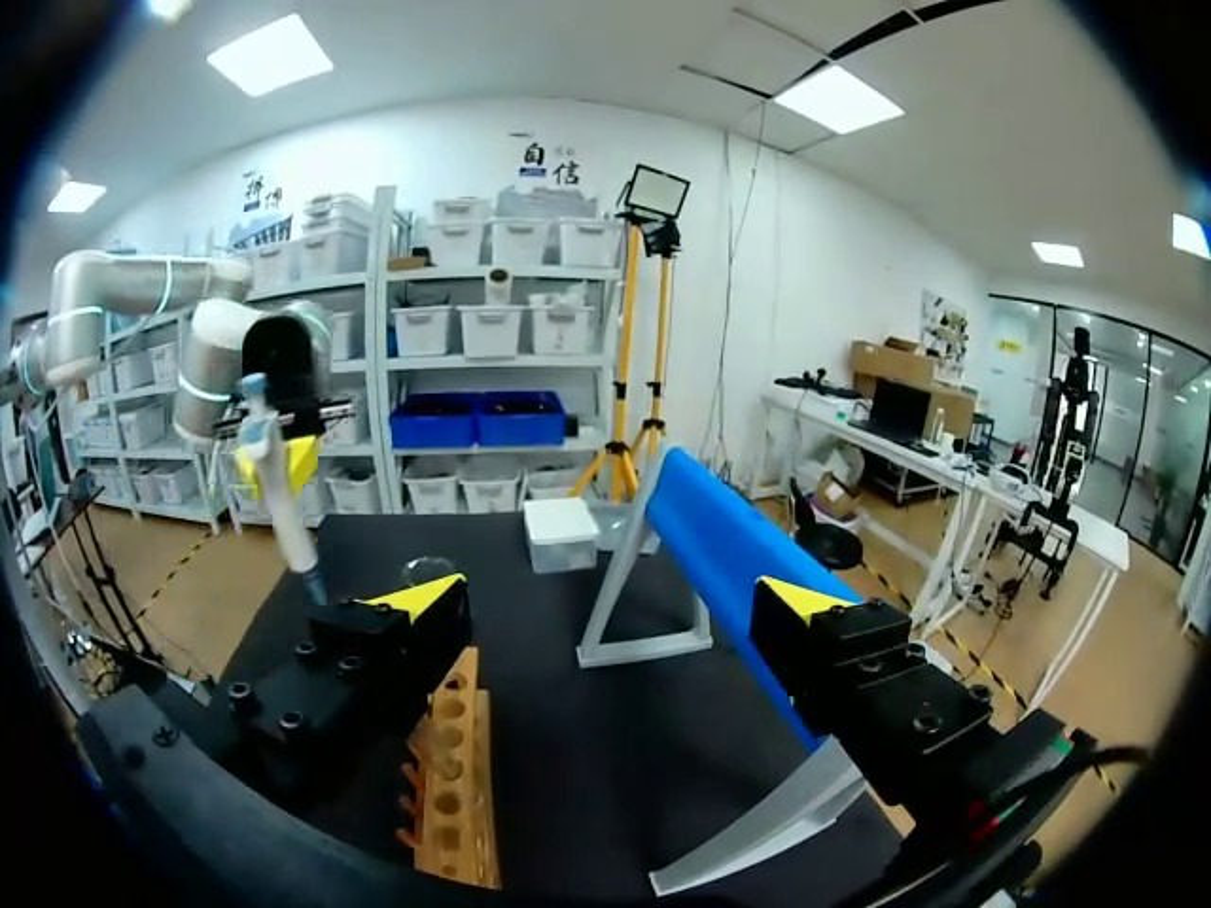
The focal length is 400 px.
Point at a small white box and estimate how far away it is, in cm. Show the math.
Position in the image: (561, 528)
Edge pixels: (527, 538), (597, 532)
Size in pixels = √((597 - 527)² + (538 - 532)²) = 70 px
Real size ≈ 10.5 cm
Depth = focal length · real size / size in pixels = 400 · 10.5 / 70 = 60.0 cm
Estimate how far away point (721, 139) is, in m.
2.12
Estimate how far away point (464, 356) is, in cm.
167.5
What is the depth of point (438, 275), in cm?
155.5
